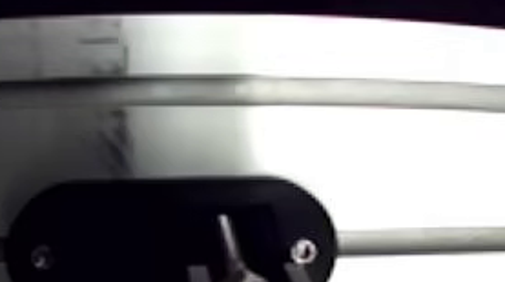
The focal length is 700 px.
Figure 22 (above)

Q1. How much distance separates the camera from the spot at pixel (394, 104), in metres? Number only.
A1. 0.232

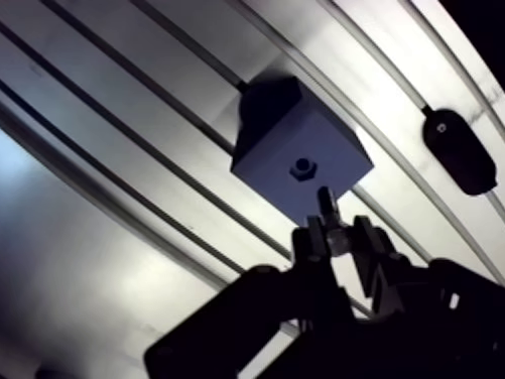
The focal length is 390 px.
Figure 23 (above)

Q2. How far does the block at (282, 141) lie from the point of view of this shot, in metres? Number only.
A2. 0.264

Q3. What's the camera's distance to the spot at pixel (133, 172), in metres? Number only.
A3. 0.360

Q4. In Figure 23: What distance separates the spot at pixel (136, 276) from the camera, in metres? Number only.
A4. 0.409

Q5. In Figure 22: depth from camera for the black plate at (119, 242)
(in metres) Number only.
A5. 0.210

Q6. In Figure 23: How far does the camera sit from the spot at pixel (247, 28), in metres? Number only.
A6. 0.293

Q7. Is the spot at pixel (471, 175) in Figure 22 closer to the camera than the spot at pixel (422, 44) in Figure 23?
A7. yes

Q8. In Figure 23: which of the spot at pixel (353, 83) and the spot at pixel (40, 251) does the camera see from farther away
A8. spot at pixel (40, 251)

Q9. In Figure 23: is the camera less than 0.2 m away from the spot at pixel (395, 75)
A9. no

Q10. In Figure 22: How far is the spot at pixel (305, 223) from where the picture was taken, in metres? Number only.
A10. 0.219

